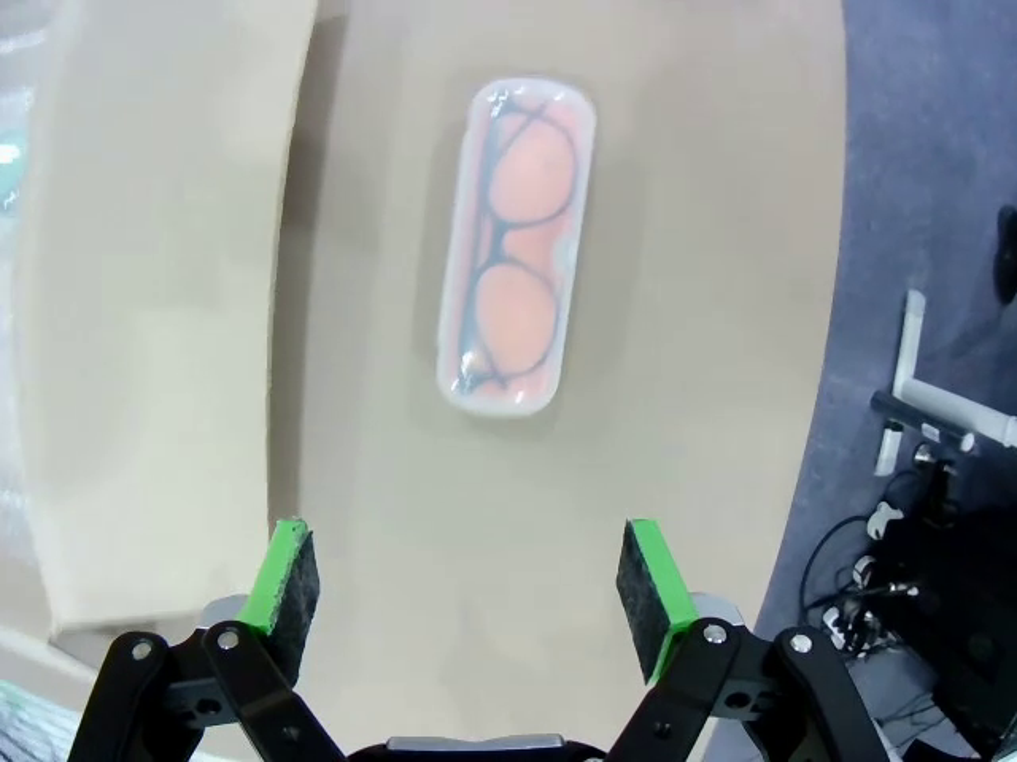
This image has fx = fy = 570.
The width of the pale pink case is seven centimetres.
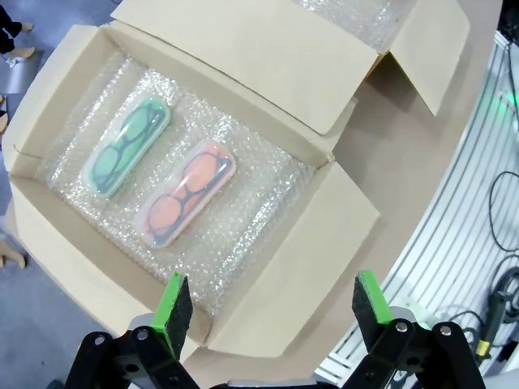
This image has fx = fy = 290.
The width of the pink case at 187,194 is six centimetres.
